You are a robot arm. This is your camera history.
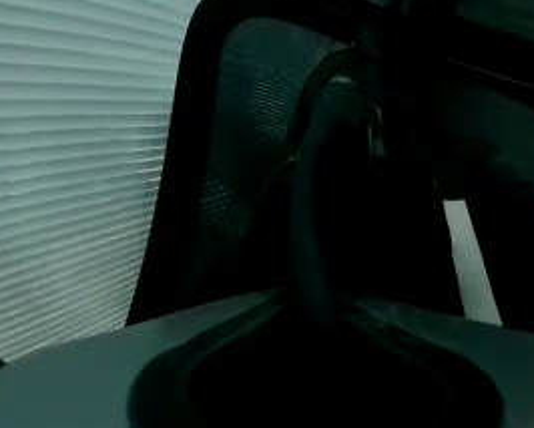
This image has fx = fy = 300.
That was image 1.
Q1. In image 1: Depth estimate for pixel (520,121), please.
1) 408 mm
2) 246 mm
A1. 2)

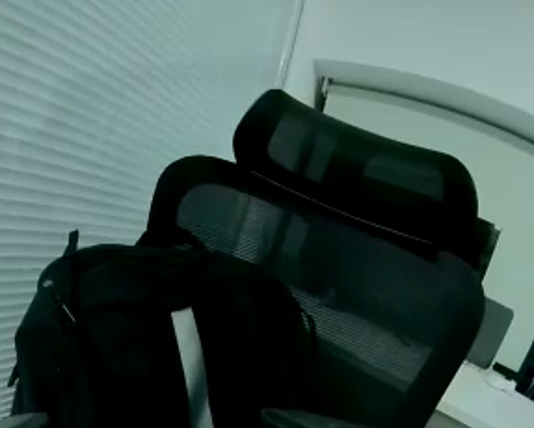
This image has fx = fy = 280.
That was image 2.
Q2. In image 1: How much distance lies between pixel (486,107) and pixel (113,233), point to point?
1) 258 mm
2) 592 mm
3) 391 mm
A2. 2)

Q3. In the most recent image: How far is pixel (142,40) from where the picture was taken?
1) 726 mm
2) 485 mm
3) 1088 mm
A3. 2)

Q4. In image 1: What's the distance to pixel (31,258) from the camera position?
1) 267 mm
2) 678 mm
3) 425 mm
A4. 3)

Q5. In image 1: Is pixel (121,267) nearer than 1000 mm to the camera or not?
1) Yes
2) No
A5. 1)

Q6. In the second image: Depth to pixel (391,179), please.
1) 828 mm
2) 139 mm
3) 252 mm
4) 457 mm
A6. 4)

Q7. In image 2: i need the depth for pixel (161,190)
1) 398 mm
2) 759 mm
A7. 1)

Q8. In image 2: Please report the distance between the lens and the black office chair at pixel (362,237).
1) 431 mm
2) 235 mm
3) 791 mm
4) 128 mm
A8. 1)

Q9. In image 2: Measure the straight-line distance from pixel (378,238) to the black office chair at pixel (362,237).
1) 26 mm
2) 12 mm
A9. 1)

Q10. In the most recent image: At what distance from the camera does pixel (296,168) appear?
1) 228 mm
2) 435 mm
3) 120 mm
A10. 2)

